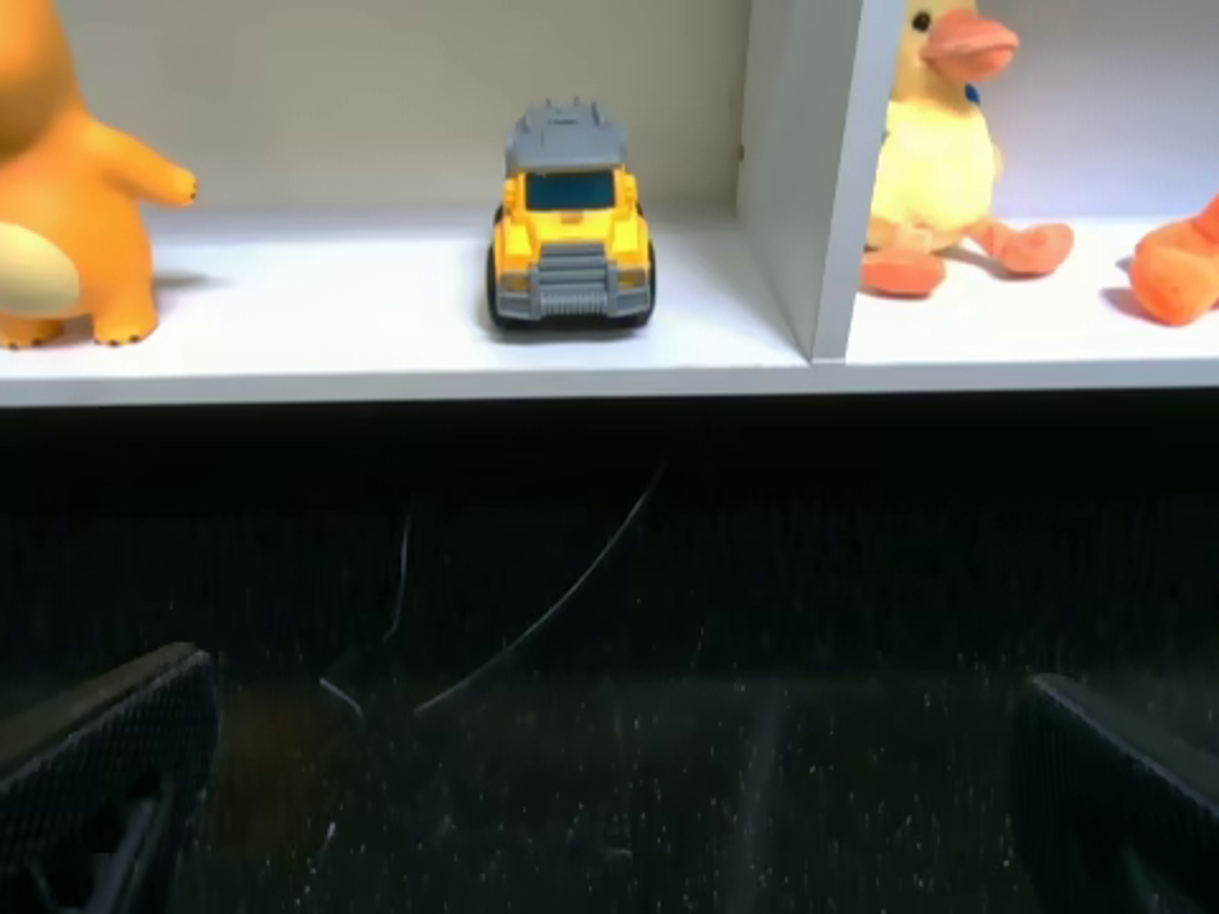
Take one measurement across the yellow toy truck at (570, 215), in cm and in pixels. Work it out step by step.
True span ≈ 5.3 cm
Endpoints: (496, 215), (641, 215)
Apparent span = 641 − 496 = 145 px
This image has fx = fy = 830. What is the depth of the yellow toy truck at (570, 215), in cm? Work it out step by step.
Depth = focal length × true span / apparent span = 830 × 5.3 / 145 = 30.3 cm
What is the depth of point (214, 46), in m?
0.411
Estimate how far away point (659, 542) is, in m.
0.359
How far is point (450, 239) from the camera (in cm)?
40.6
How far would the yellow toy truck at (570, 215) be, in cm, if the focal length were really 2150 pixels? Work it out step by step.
Depth = focal length × true span / apparent span = 2150 × 5.3 / 145 = 78.6 cm
